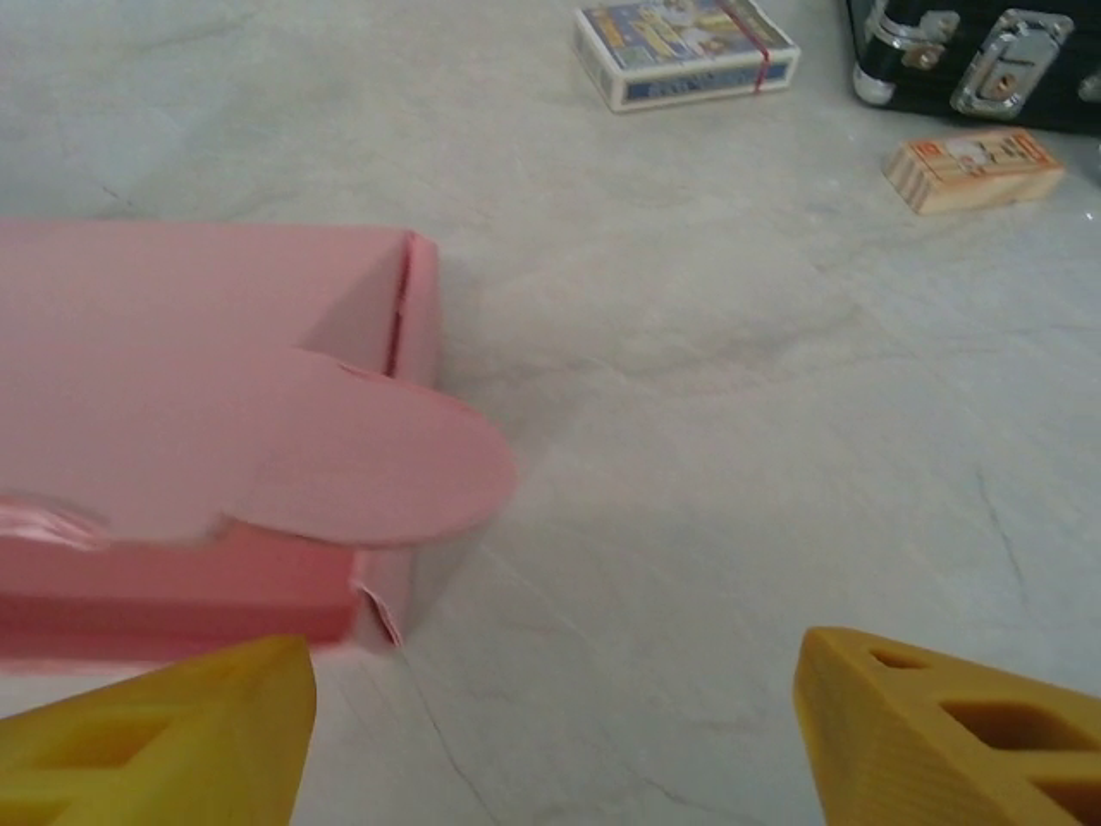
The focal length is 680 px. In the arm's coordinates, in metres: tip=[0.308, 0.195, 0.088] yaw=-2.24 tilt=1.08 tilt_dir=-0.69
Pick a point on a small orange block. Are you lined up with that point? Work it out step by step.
Small orange block: at (976, 171)
Going straight down, the gripper lands at: (539, 760)
Offset right in the picture: about 0.170 m
Offset up in the picture: about 0.204 m
Picture right, in the arm's axes = (cos(yaw), sin(yaw)) = (cos(-2.24), sin(-2.24)) = (-0.620, -0.784)
Picture up, in the arm's axes = (-sin(yaw), cos(yaw)) = (0.784, -0.620)
Move = offset right * picture right + offset up * picture up = 0.170 * (-0.620, -0.784) + 0.204 * (0.784, -0.620) = (0.055, -0.260) m
Target = tip + move = (0.308, 0.195) + (0.055, -0.260) = (0.363, -0.065) m
Length of the move = sqrt(0.055^2 + (-0.260)^2) = 0.266 m
Lined up (within 0.02 m)? 0.266 >= 0.02, so no
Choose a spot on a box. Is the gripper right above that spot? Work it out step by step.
Box: at (656, 52)
Going straight down, the gripper lands at: (539, 760)
Offset right in the picture: about 0.050 m
Offset up in the picture: about 0.273 m
Picture right, in the arm's axes = (cos(yaw), sin(yaw)) = (cos(-2.24), sin(-2.24)) = (-0.620, -0.784)
Picture up, in the arm's axes = (-sin(yaw), cos(yaw)) = (0.784, -0.620)
Move = offset right * picture right + offset up * picture up = 0.050 * (-0.620, -0.784) + 0.273 * (0.784, -0.620) = (0.183, -0.208) m
Target = tip + move = (0.308, 0.195) + (0.183, -0.208) = (0.491, -0.013) m
Length of the move = sqrt(0.183^2 + (-0.208)^2) = 0.277 m
Lined up (within 0.02 m)? 0.277 >= 0.02, so no
